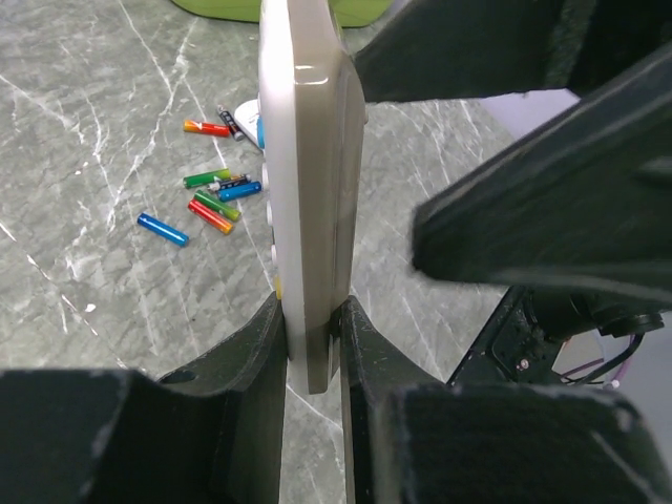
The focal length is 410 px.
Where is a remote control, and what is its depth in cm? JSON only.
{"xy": [311, 97], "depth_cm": 7.0}
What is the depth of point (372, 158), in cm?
49.1
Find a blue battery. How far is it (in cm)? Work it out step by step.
Position in the image: (145, 221)
Opposite edges: (138, 216), (187, 243)
Apparent size = √((187 − 138)² + (243 − 216)²) = 56 px
Physical size ≈ 4.5 cm
Depth = focal length × physical size / apparent size = 410 × 4.5 / 56 = 32.9 cm
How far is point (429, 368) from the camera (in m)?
0.397
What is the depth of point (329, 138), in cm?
7.7
